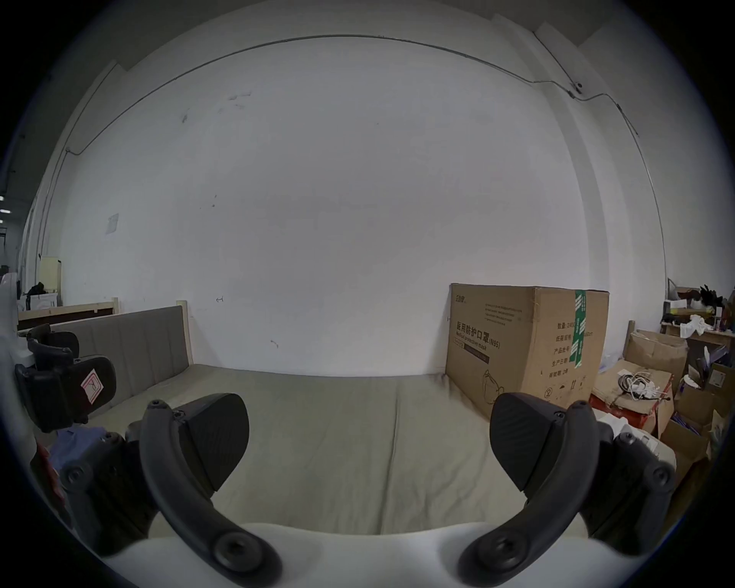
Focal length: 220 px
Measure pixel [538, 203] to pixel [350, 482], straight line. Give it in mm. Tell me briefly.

A string stretched from pixel [538, 203] to pixel [350, 482] would measure 1761mm.

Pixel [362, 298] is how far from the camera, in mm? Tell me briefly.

The estimated depth of pixel [362, 298] from the camera is 1084mm.

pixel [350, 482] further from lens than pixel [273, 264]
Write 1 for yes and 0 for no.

0

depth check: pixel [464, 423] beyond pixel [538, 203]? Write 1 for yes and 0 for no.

0

